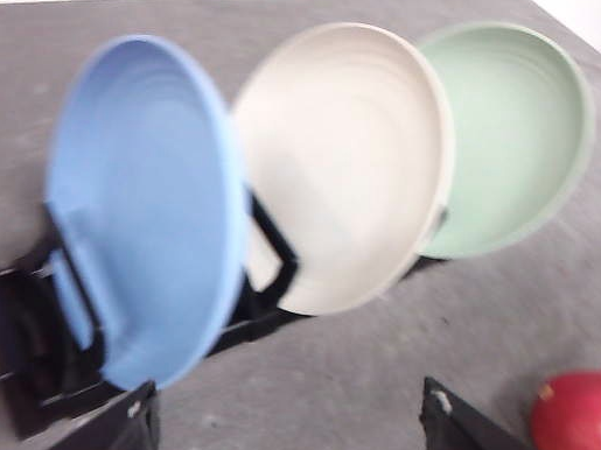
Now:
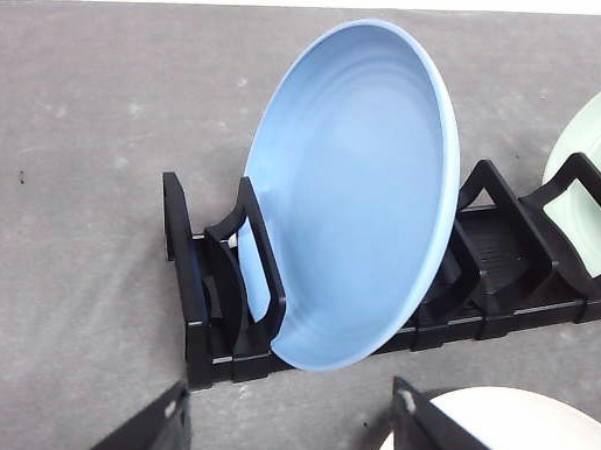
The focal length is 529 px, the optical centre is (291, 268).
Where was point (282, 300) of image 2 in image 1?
[102, 328]
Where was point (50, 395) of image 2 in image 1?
out of view
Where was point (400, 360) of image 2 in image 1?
[241, 354]
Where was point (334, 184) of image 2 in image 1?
[140, 198]
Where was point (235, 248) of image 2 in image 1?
[49, 277]
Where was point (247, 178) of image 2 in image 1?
[47, 203]
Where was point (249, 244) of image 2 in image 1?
[64, 270]
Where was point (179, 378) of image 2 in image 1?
[8, 426]
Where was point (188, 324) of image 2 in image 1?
out of view
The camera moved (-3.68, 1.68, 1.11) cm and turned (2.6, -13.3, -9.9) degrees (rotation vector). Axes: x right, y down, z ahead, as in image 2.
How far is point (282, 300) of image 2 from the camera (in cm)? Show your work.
Same point in image 1: (102, 328)
Lens distortion: small
With the camera's turn undone = (102, 328) rotated by (-2.6, 13.3, 9.9) degrees = (222, 327)
Disparity in x = 222 - 282 = -60 px
Pixels from centre = 222 - 291 = -69 px
Depth = (focal length * move right - pixels from centre * move ahead) / disparity = (529 * (-3.68) - (-69) * 1.11) / (-60) = (-1946.72 - (-76.59)) / (-60) = -1870.13 / (-60) = 31.2 cm
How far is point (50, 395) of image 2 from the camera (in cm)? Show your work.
Same point in image 1: out of view, so can't triangulate
Depth ~ 32.6 cm
